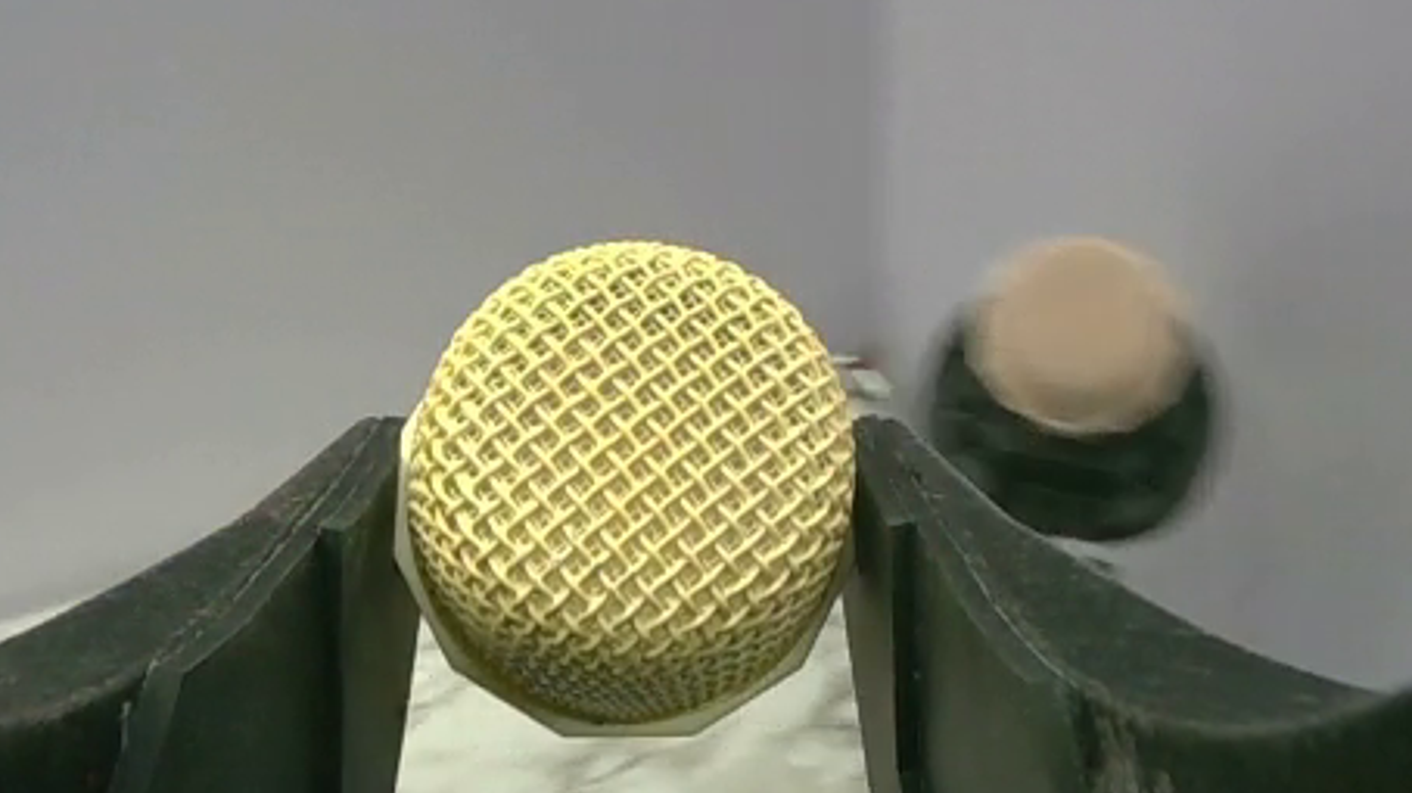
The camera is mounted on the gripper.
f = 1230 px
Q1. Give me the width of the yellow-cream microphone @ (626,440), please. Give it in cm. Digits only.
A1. 4.5

